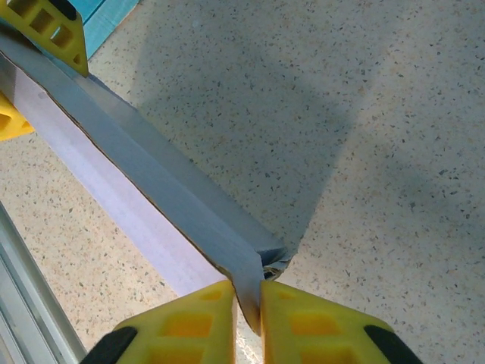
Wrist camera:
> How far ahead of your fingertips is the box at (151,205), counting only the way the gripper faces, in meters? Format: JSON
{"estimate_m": 0.024}
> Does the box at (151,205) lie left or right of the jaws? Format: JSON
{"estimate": "left"}
